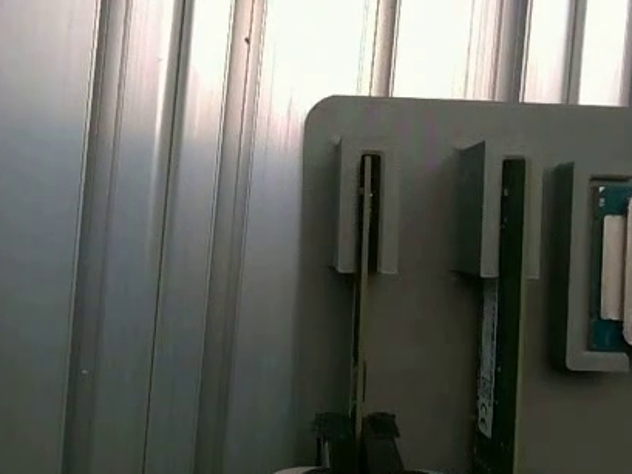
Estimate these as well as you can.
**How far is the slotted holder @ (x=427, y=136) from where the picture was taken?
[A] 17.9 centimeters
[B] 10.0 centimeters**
[A] 17.9 centimeters

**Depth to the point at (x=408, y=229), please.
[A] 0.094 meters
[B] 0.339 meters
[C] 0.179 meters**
[C] 0.179 meters

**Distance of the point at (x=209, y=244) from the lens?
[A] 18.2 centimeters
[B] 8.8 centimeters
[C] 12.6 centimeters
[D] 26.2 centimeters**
[A] 18.2 centimeters

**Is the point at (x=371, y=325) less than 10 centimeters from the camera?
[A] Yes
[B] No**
[B] No

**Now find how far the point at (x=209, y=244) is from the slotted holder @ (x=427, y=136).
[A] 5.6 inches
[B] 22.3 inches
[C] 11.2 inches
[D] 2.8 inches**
[D] 2.8 inches

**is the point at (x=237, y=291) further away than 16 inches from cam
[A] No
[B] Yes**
[A] No

